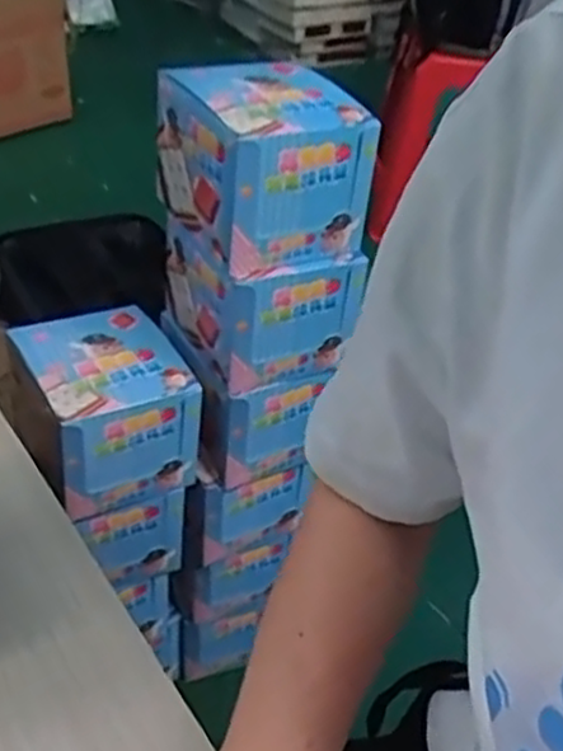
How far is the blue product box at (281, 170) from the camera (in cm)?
82.0
